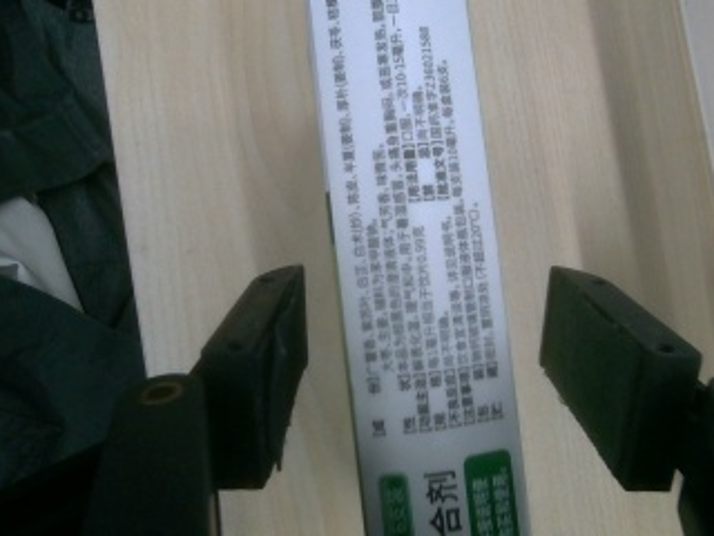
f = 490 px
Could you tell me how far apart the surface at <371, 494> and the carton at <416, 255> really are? 40 mm
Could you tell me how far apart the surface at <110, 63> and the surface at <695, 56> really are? 214 mm
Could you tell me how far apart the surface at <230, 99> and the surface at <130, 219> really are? 55 mm
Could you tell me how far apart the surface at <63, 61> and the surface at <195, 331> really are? 187 mm
